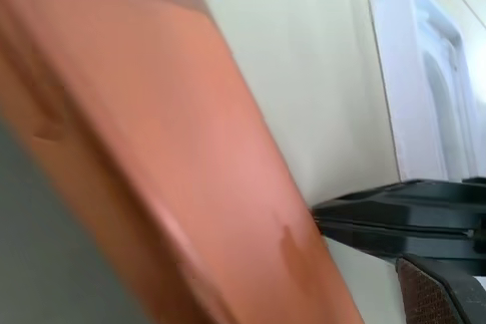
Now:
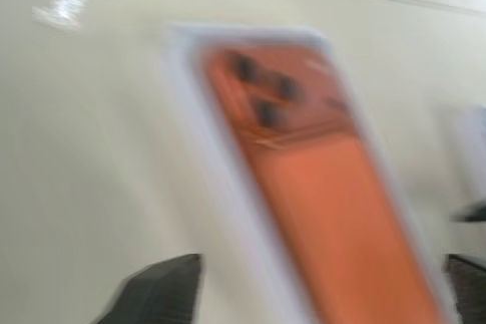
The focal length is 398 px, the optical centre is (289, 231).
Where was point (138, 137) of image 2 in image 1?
out of view
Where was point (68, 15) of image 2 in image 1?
out of view
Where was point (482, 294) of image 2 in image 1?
on the gripper
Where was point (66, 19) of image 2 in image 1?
out of view
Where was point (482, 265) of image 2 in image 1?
on the gripper
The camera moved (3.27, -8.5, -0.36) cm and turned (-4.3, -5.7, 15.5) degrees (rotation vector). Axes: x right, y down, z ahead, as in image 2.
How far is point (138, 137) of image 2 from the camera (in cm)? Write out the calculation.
In image 1: out of view, so can't triangulate
Depth: about 14.2 cm
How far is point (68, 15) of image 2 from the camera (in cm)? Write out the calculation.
In image 1: out of view, so can't triangulate
Depth: about 14.1 cm
